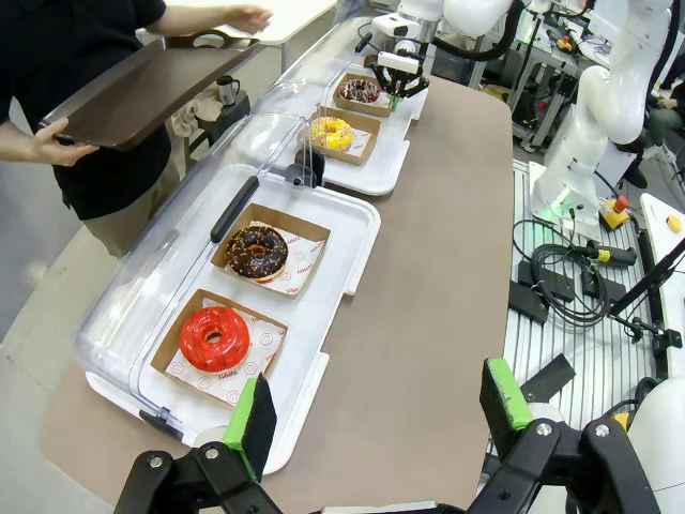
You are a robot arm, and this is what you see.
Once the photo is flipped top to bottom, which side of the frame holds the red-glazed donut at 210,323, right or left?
Left
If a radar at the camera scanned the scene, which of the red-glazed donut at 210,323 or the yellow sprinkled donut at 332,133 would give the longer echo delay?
The yellow sprinkled donut
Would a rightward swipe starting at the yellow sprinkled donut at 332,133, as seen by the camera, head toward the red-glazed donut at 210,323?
No
